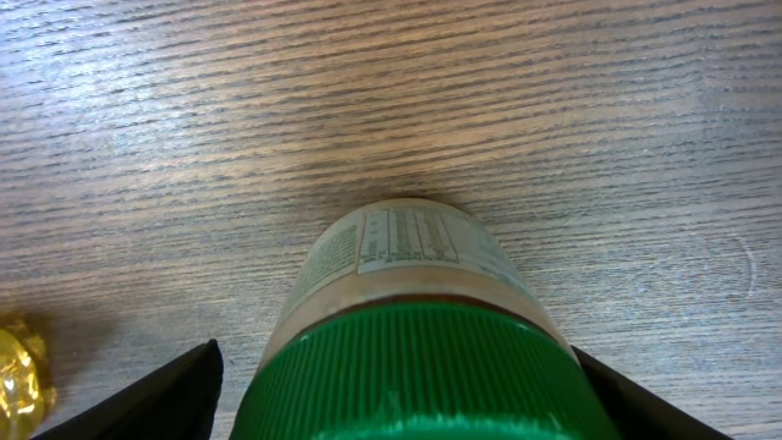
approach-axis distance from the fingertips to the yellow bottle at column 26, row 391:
2.8 cm
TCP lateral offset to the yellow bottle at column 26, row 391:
12.7 cm to the left
